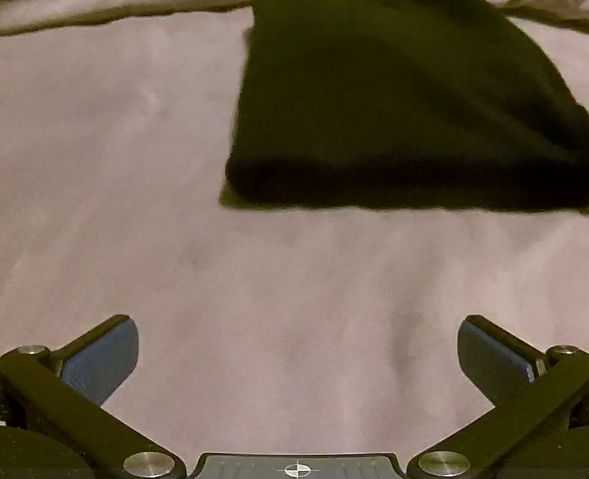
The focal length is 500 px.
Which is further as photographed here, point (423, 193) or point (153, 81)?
point (153, 81)

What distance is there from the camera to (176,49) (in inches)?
19.60

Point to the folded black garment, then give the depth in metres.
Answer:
(418,98), 0.324 metres

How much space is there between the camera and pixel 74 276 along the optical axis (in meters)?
0.271

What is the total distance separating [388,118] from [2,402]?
286mm

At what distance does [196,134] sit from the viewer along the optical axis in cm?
37.8

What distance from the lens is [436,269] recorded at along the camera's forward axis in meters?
0.285

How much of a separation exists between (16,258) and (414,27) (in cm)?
35.1

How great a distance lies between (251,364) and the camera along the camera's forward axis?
9.40 inches

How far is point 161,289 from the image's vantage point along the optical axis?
10.60 inches

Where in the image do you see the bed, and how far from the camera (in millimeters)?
(27,192), 325 millimeters

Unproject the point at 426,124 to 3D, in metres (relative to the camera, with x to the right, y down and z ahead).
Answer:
(0.087, -0.075, 0.314)

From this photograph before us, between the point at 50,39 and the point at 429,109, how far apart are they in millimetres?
469

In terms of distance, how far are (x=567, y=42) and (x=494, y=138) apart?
1.369 ft

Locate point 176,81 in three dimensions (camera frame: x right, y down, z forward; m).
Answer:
(-0.111, -0.147, 0.443)

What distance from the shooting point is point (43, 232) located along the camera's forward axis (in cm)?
29.6

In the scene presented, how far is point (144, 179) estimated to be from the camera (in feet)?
1.102

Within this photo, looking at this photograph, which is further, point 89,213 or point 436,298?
point 89,213

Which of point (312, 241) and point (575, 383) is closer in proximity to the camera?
point (575, 383)
